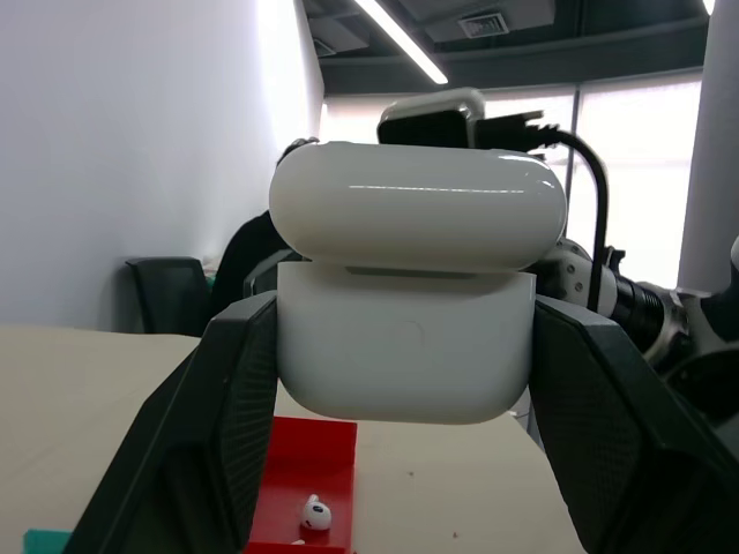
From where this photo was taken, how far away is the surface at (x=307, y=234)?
7.9 cm

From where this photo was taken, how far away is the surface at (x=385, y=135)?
20.2 cm

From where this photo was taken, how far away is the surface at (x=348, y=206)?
7.7 cm

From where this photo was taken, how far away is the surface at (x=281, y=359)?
9.0 cm

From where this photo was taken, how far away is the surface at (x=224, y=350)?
7.1 cm

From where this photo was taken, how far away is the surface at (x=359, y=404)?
8.7 cm

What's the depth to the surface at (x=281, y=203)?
8.0 cm

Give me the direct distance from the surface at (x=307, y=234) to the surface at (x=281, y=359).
2.7 cm

